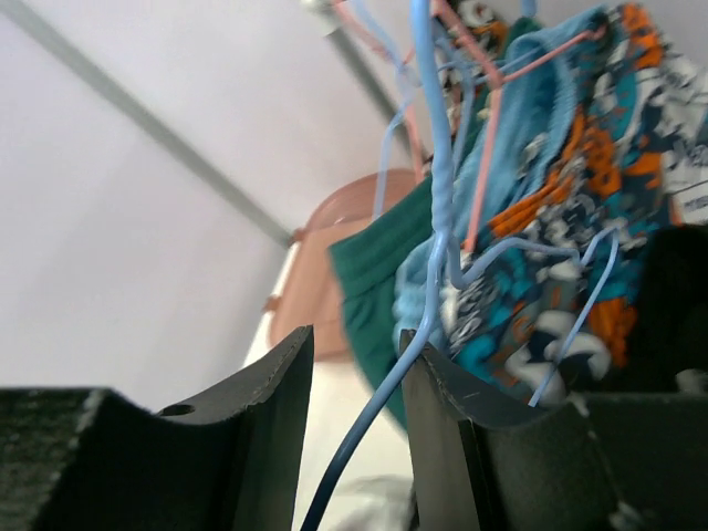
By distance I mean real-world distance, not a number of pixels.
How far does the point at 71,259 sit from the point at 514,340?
2.688 feet

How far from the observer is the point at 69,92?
0.827 m

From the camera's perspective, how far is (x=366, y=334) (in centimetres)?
37.5

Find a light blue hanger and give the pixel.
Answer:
[437,221]

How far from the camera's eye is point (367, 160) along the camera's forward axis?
893mm

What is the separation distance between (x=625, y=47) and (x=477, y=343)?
0.923 ft

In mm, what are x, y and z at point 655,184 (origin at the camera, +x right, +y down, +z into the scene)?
(302, -80, 421)

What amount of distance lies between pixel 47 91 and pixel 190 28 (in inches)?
12.36

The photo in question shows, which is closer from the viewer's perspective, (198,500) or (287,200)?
(198,500)

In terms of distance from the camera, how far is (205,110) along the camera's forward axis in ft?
2.911

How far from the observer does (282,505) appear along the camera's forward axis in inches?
3.87

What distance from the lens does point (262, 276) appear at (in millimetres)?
1159

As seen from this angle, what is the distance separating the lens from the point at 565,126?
34.6 centimetres

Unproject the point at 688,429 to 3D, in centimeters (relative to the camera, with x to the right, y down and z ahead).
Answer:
(2.8, 1.4, 3.5)

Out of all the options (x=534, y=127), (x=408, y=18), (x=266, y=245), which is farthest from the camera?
(x=266, y=245)

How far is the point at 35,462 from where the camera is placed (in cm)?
3.3

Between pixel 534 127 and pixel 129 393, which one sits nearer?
pixel 534 127

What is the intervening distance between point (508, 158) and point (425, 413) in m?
0.328
